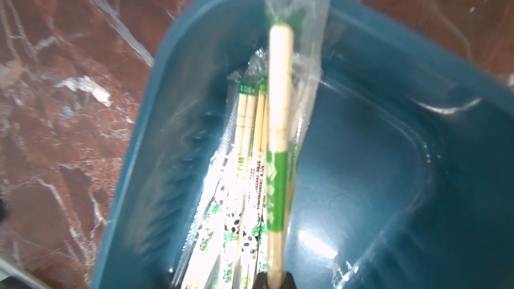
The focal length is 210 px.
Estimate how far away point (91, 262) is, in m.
0.216
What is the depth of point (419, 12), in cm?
11.5
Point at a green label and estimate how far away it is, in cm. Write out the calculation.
Location: (276, 159)
Edges: (274, 231), (277, 153)
Size in pixels = sqrt((277 - 274)**2 + (231 - 153)**2) = 78 px
Real size ~ 2.5 cm
Depth = focal length * real size / size in pixels = 210 * 2.5 / 78 = 6.7 cm
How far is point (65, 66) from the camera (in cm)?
17.0
